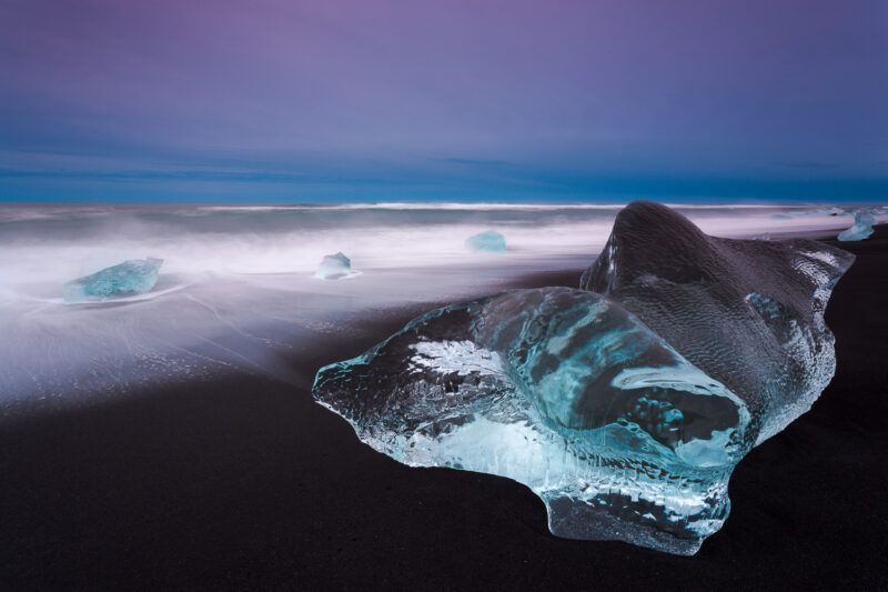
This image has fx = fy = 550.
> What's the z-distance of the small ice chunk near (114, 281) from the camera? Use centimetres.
around 363.5 centimetres
